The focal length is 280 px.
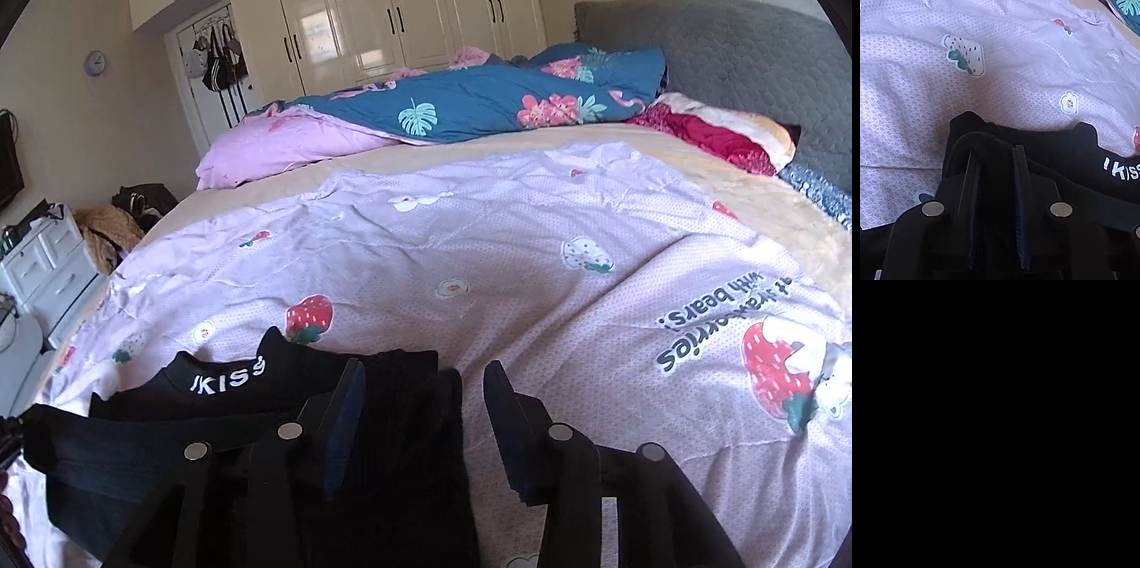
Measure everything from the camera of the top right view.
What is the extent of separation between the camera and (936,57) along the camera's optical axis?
0.847 ft

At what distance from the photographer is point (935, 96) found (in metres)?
0.245

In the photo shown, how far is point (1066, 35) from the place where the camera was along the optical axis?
1.522 ft

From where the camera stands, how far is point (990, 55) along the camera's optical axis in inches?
12.84

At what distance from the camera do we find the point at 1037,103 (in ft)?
1.046

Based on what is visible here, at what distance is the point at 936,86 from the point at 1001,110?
0.236ft

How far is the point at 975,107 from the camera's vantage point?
0.864 ft

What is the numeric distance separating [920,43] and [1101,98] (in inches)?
11.05

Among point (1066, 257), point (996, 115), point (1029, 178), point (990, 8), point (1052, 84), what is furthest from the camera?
point (990, 8)

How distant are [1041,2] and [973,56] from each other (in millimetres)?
297

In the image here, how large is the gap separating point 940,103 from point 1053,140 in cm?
11.6

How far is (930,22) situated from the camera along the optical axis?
302 mm

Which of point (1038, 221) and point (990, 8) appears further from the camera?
point (990, 8)

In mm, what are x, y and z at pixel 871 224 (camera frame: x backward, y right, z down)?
(-162, -81, 57)

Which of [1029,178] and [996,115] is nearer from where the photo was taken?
[1029,178]

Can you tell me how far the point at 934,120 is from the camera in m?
0.233

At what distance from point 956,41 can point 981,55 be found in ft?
0.121

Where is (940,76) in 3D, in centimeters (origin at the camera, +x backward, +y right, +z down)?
(-25.7, -5.6, -6.0)

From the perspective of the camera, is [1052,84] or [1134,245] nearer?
[1134,245]

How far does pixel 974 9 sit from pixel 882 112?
24.7 centimetres

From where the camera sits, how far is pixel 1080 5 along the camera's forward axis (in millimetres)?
720

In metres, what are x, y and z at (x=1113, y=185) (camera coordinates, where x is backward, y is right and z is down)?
(-0.293, 0.126, 0.055)

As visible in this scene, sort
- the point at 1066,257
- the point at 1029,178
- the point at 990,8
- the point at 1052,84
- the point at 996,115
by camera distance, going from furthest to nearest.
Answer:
the point at 990,8
the point at 1052,84
the point at 996,115
the point at 1029,178
the point at 1066,257
